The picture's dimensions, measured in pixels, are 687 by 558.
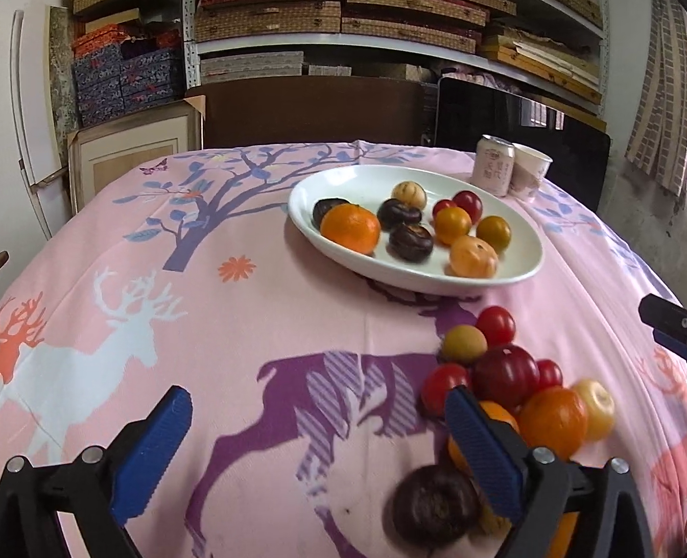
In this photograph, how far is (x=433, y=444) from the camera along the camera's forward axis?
145 millimetres

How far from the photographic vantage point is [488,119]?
39.36 inches

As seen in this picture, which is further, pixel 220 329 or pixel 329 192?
pixel 329 192

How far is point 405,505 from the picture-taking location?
4.07 inches

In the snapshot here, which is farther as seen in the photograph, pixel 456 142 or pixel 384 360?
pixel 456 142

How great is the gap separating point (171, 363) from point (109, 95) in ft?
4.722

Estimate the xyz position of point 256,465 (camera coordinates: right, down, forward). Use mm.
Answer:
(-41, 91, 129)

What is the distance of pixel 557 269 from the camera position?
29.2cm

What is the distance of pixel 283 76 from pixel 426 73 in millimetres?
589

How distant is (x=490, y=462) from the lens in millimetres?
73

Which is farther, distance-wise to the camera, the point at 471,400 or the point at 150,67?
the point at 150,67

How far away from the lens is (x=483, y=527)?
0.337 feet

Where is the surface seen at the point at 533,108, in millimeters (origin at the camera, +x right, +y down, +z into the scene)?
(781, -702, 966)

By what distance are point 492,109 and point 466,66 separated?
0.827 ft

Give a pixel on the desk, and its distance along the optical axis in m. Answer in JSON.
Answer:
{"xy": [271, 324], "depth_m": 0.206}

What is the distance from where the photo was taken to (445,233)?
0.280 meters

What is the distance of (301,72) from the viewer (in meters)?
1.014

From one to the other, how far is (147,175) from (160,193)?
0.121 metres
